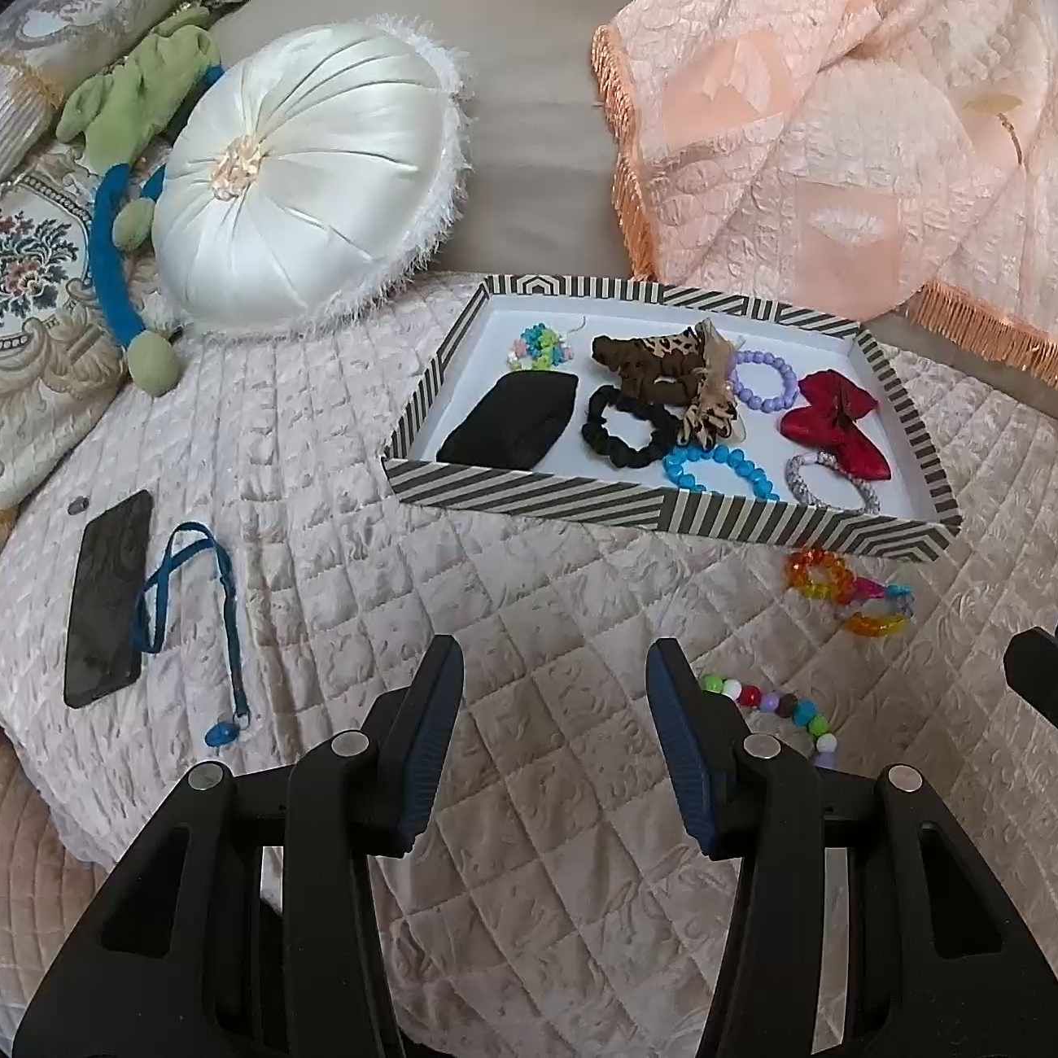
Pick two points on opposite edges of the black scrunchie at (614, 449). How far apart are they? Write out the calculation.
Physical size ≈ 5.5 cm
Edges: (588, 416), (671, 449)
Size in pixels = √((671 − 588)² + (449 − 416)²) = 89 px
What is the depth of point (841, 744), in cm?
18.5
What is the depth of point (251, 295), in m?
0.367
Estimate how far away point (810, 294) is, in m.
0.387
